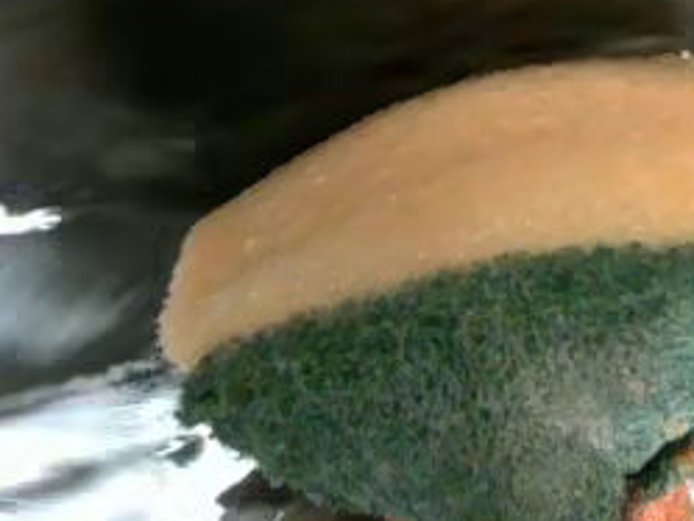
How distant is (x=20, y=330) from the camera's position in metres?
0.107

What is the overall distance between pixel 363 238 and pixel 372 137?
0.011 m

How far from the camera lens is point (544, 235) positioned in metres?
0.074

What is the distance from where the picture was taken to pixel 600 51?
0.090 metres

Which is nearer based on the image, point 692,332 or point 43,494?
point 692,332

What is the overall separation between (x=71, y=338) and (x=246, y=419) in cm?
3.3

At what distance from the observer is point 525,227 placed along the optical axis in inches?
2.94

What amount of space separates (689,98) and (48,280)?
0.226 feet

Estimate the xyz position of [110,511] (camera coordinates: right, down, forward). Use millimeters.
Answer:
(-28, 31, 121)

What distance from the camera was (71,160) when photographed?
0.318ft

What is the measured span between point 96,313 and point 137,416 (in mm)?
15

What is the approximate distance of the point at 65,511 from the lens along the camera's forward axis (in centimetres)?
12.0

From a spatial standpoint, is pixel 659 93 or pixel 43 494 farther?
pixel 43 494

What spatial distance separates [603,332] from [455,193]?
1.7 centimetres

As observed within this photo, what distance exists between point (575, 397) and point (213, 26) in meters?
0.048

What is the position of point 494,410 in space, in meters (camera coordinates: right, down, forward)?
(0.012, 0.012, 0.075)

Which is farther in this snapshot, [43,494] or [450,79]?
[43,494]

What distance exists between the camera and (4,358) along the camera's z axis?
0.357ft

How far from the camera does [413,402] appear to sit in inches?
3.01

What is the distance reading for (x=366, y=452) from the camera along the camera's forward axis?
0.259 feet

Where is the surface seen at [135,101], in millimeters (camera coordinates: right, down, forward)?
(-20, -15, 94)
